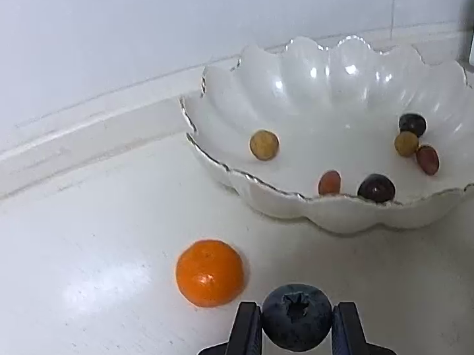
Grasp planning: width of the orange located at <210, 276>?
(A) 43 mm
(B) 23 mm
A
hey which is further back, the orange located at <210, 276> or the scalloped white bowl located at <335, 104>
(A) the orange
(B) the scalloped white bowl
B
